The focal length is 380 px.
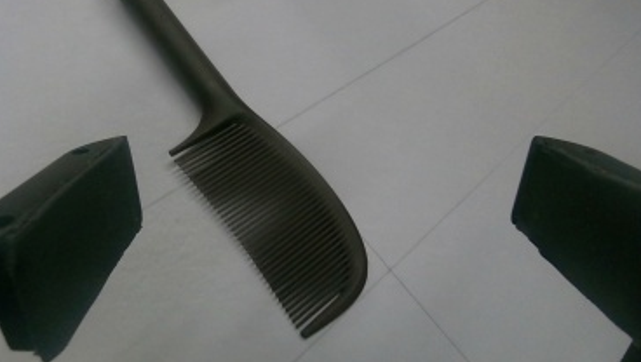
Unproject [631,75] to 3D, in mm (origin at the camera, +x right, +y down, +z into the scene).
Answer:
(233, -79, 293)

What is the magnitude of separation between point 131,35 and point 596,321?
0.958 feet

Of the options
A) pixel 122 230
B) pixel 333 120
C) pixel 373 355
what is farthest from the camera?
pixel 333 120

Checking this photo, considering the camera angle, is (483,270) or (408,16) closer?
(483,270)

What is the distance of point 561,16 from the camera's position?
0.30m

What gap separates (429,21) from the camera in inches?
10.37

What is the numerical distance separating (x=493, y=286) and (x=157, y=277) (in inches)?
6.42

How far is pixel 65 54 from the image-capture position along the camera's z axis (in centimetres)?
18.9

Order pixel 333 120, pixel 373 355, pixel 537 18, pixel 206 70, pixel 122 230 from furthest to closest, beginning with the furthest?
pixel 537 18 > pixel 333 120 > pixel 206 70 > pixel 373 355 > pixel 122 230

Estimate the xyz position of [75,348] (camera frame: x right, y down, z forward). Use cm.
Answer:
(-9.5, 6.5, 14.1)

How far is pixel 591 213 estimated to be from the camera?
7.3 centimetres

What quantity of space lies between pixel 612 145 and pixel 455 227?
0.14 meters

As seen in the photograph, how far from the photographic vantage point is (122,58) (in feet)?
0.64

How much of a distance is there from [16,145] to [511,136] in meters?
0.27

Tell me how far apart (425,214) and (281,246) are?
0.08 m

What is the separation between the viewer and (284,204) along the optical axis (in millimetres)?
184

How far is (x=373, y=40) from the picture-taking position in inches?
9.60

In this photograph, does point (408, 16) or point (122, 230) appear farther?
point (408, 16)

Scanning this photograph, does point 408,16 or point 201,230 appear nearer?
point 201,230

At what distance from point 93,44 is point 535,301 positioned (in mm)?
268

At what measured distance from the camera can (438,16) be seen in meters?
0.27

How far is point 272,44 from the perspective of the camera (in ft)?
0.73

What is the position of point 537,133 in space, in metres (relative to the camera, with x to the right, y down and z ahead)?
(0.137, -0.030, 0.246)
